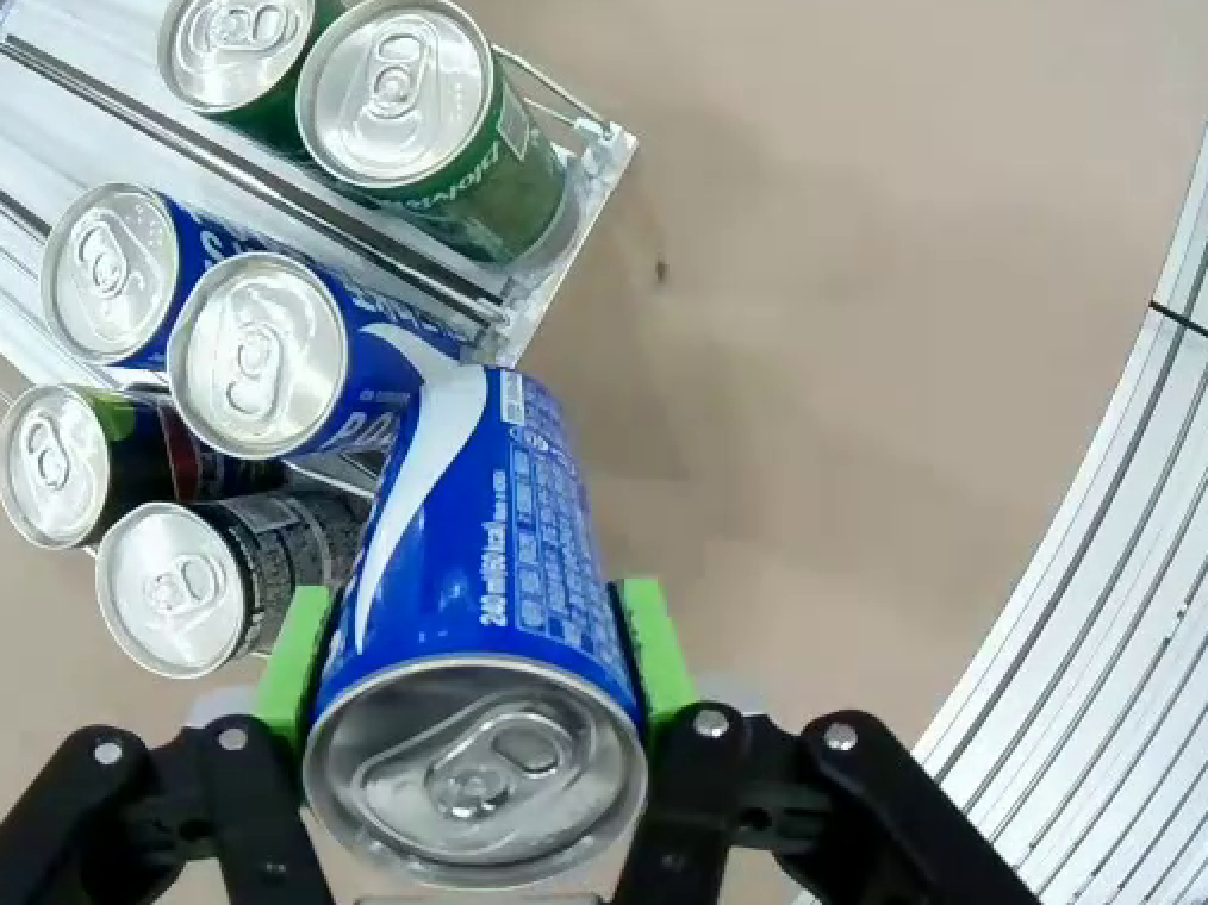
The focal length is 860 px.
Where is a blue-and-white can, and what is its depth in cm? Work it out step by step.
Location: (294, 360)
Endpoints: (265, 459), (344, 278)
Span in the image = √((344 - 265)² + (459 - 278)²) = 197 px
True span ≈ 5.0 cm
Depth = focal length · true span / span in the image = 860 · 5.0 / 197 = 21.8 cm
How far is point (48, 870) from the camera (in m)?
0.076
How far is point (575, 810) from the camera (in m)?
0.110
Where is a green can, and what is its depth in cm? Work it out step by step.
Location: (411, 113)
Endpoints: (359, 192), (514, 93)
Span in the image = √((514 - 359)² + (192 - 93)²) = 184 px
True span ≈ 4.7 cm
Depth = focal length · true span / span in the image = 860 · 4.7 / 184 = 22.0 cm
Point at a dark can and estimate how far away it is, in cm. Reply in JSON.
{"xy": [82, 456], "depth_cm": 24.4}
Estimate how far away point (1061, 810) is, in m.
0.372
